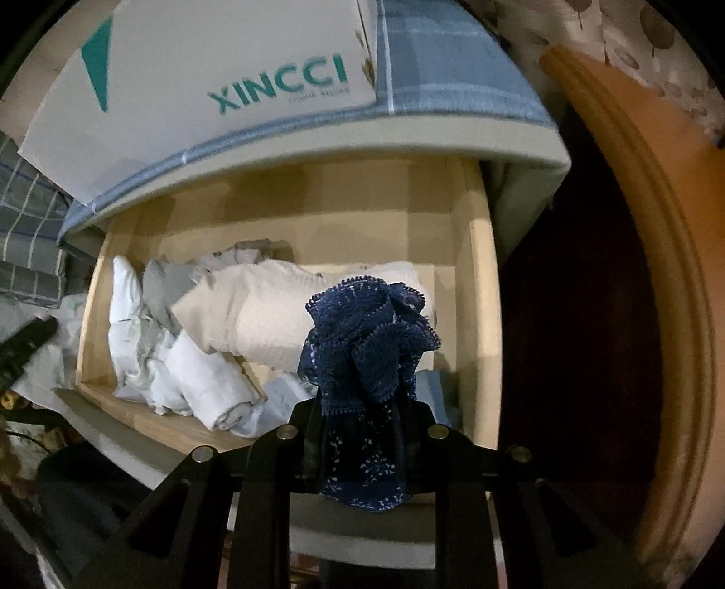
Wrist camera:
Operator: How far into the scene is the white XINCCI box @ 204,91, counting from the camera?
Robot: Approximately 9.5 cm.
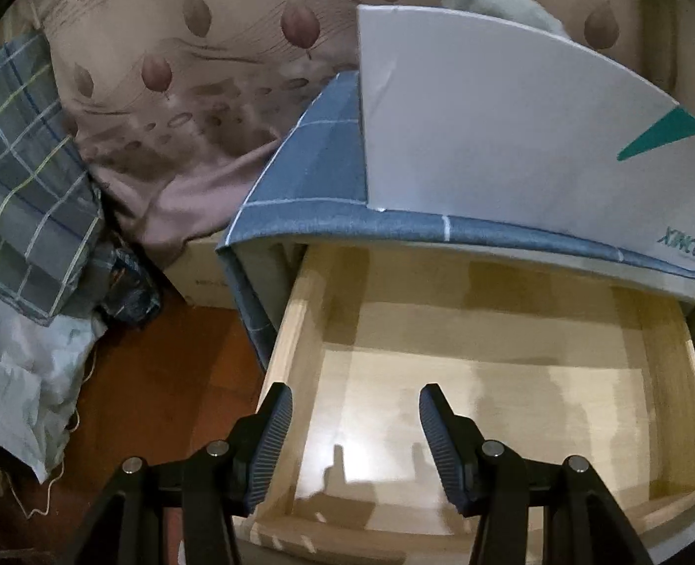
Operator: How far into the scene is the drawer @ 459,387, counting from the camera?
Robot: Approximately 24.1 cm.
